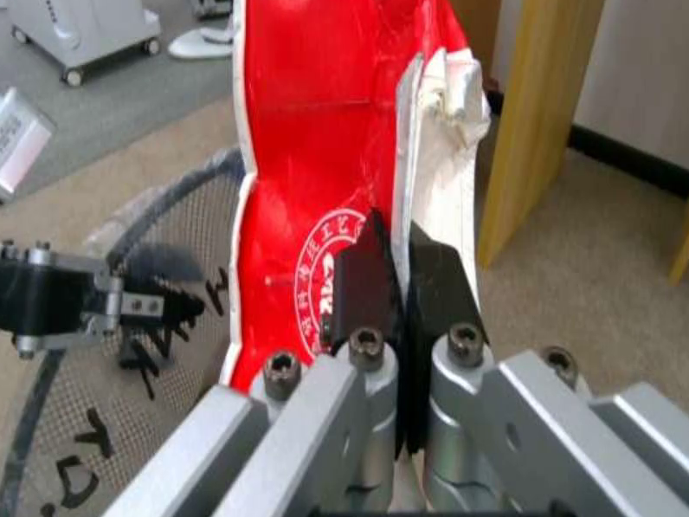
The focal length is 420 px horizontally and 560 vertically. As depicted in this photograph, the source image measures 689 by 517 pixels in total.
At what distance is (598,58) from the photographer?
3.113 ft

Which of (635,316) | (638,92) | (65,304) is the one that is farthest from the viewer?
(638,92)

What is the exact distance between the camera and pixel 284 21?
14.2cm

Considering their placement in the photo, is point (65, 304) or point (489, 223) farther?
point (489, 223)

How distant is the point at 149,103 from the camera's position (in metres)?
1.332

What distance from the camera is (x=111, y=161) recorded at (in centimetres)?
114.9

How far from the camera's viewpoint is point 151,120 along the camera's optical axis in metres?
1.267

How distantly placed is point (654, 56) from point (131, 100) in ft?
4.672

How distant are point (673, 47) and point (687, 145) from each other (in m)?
0.167

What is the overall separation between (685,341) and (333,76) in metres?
0.824

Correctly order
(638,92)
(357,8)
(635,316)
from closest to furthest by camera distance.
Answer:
(357,8) < (635,316) < (638,92)

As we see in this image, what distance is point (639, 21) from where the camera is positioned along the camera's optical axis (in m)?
0.871

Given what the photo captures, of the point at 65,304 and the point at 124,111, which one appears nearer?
the point at 65,304

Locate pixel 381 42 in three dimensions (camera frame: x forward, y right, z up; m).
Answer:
(0.136, 0.012, 0.053)

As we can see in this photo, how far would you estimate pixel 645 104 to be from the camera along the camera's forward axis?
3.029ft

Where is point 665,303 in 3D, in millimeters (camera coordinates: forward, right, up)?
(756, 587, -62)

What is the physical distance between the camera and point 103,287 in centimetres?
23.5

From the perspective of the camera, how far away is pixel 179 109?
1308 millimetres

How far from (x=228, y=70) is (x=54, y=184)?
64.2 centimetres

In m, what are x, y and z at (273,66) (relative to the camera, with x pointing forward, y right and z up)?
(0.146, -0.025, 0.051)

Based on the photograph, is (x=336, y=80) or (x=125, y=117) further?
(x=125, y=117)

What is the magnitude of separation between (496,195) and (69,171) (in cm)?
105.2
